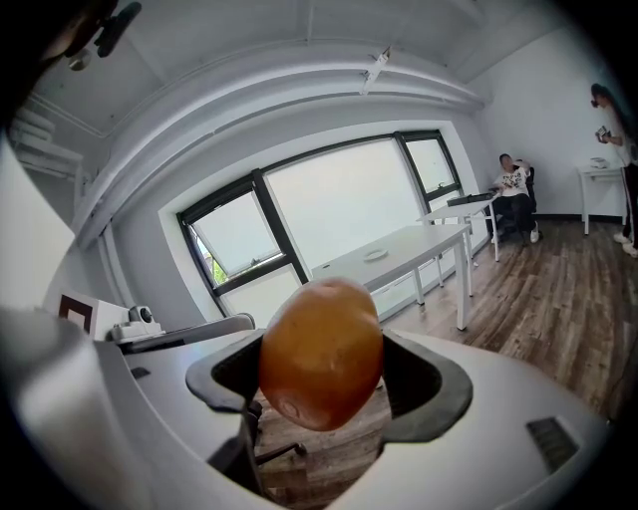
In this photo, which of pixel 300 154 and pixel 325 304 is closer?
pixel 325 304

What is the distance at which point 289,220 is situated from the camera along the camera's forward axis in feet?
4.683

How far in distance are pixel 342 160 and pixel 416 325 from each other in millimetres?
1745

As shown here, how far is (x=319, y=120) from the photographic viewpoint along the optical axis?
104.0cm

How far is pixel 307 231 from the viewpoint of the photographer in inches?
57.74

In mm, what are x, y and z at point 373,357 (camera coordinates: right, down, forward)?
(31, 61, 75)

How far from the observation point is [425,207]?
5.191ft

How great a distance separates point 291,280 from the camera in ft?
4.827

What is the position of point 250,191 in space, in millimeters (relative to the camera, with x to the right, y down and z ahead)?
(-662, -584, 1292)

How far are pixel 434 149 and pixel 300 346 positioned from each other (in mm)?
2700

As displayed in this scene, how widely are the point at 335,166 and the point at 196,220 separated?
152.1 cm

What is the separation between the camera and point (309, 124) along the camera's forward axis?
3.388ft

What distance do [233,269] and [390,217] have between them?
6.188 ft

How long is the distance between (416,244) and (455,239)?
203 millimetres

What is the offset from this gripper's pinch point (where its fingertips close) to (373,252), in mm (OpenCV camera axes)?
(328, -58, 785)

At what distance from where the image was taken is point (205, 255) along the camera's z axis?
1425 mm

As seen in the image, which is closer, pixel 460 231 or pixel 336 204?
pixel 460 231

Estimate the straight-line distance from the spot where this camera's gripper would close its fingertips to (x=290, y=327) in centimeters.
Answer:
3.1

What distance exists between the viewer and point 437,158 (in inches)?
63.50

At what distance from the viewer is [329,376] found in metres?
0.064

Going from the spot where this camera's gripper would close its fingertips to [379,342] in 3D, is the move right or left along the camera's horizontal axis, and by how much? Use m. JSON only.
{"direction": "right", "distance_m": 0.043}

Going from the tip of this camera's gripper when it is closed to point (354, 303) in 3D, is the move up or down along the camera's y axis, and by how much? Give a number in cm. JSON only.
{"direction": "up", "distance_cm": 2.1}

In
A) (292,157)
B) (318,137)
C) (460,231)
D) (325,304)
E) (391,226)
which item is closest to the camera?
(325,304)

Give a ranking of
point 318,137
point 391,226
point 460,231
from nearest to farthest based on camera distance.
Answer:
1. point 460,231
2. point 318,137
3. point 391,226

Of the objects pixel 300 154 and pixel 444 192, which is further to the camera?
pixel 444 192

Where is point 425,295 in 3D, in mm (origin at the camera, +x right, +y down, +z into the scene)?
(1081, 436, 1350)

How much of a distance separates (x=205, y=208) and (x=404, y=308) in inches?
85.80
